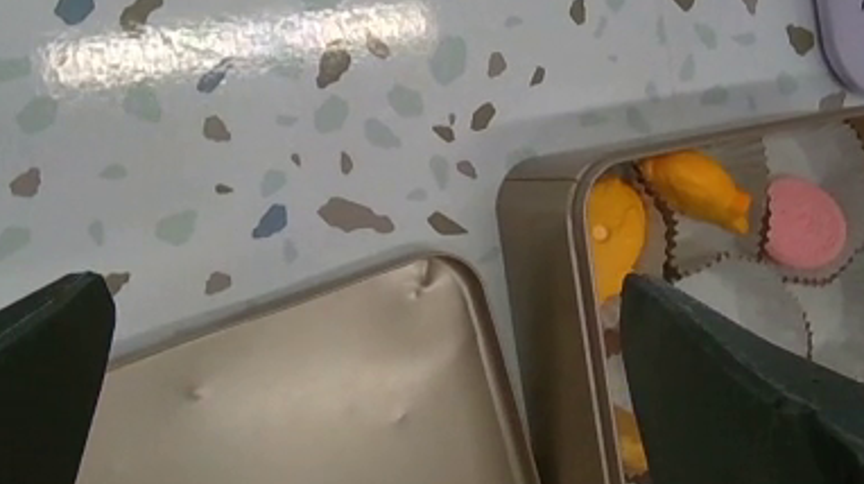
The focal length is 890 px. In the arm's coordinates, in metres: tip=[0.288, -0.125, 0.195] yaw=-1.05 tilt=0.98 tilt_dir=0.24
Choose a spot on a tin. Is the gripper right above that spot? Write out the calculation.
Tin: pixel (543, 342)
Where the gripper would land: (187, 249)
Offset right in the image ≈ 0.135 m
Offset up in the image ≈ -0.037 m
Image right, in the arm's axes = (cos(yaw), sin(yaw)) = (cos(-1.05), sin(-1.05)) = (0.498, -0.867)
Image up, in the arm's axes = (-sin(yaw), cos(yaw)) = (0.867, 0.498)
Move = offset right × image right + offset up × image up = 0.135 × (0.498, -0.867) + (-0.037) × (0.867, 0.498) = (0.035, -0.135) m
New position = tip + move = (0.288, -0.125) + (0.035, -0.135) = (0.323, -0.260) m
Distance to move = √(0.035² + (-0.135)²) = 0.139 m
Lined up (within 0.02 m)? 0.139 ≥ 0.02, so no
